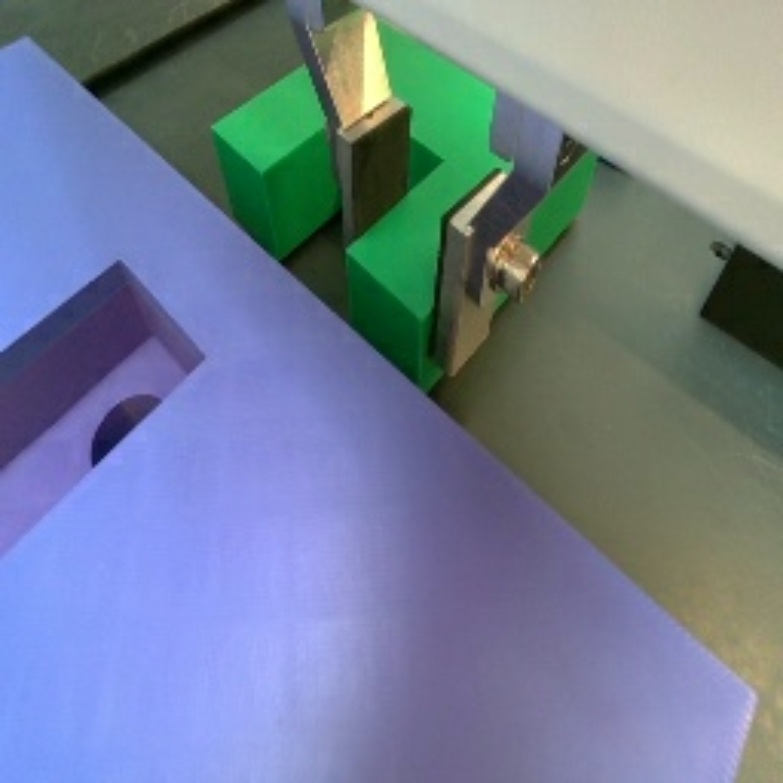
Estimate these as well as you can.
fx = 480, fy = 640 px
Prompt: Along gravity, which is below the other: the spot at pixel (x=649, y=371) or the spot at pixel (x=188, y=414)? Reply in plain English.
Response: It's the spot at pixel (x=649, y=371).

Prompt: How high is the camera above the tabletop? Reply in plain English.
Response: The camera is at 12.8 cm.

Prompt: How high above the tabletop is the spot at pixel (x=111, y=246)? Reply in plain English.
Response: Its height is 5.4 cm.

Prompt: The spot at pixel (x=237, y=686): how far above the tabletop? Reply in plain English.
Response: It's 5.4 cm up.

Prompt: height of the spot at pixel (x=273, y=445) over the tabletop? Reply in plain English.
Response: Its height is 5.4 cm.

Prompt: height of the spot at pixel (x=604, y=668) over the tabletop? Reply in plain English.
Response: Its height is 5.4 cm.

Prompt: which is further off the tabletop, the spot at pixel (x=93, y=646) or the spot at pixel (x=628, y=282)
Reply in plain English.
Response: The spot at pixel (x=93, y=646) is higher.

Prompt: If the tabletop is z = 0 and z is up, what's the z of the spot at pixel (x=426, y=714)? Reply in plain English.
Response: Its height is 5.4 cm.

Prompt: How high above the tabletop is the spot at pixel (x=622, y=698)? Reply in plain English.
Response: It's 5.4 cm up.

